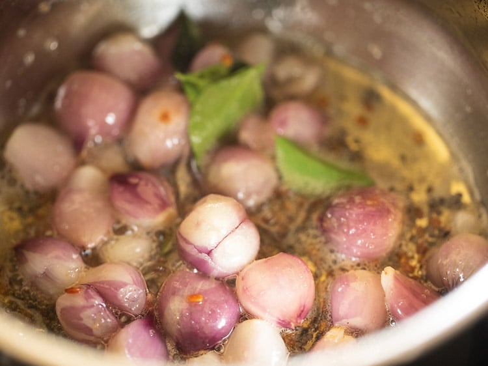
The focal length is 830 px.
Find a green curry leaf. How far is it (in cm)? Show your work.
Position in the image: (219, 104)
Endpoints: (190, 143), (259, 65)
Span in the image = √((259 - 190)² + (143 - 65)²) = 104 px
Physical span ≈ 3.7 cm
Distance from the camera = focal length · physical span / span in the image = 830 · 3.7 / 104 = 29.5 cm
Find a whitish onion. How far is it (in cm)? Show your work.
Position in the image: (218, 236)
Endpoints: (192, 210), (245, 264)
Span in the image = √((245 - 192)² + (264 - 210)²) = 76 px
Physical span ≈ 2.3 cm
Distance from the camera = focal length · physical span / span in the image = 830 · 2.3 / 76 = 25.1 cm
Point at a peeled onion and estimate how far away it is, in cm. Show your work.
Position in the image: (196, 310)
Endpoints: (162, 284), (227, 335)
Span in the image = √((227 - 162)² + (335 - 284)²) = 83 px
Physical span ≈ 2.4 cm
Distance from the camera = focal length · physical span / span in the image = 830 · 2.4 / 83 = 24.0 cm
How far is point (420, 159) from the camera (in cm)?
30.4
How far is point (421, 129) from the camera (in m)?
0.314
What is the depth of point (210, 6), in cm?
33.2
